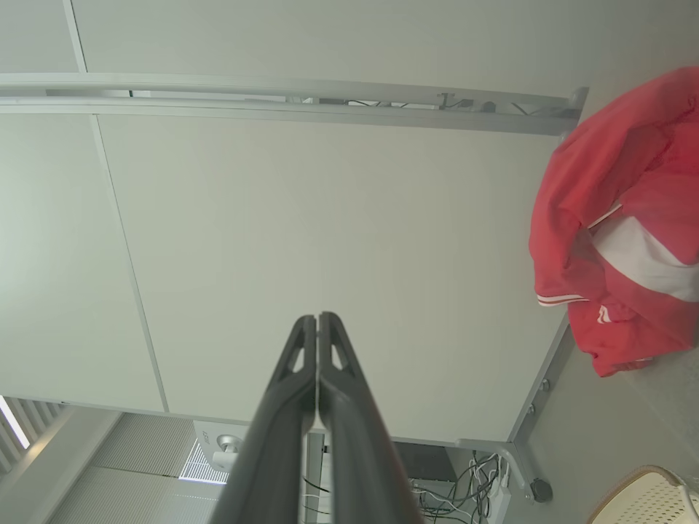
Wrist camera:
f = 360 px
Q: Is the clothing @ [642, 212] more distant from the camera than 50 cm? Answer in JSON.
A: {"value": false}
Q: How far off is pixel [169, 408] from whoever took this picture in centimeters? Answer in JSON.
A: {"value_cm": 107.2}
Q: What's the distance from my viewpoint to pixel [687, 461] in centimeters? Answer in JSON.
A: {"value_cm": 61.2}
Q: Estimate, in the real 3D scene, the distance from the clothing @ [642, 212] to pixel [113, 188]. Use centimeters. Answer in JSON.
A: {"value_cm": 92.4}
